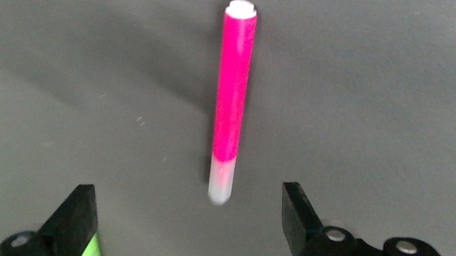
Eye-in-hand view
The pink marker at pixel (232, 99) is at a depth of 187 mm.
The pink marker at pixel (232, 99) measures 16 mm across.
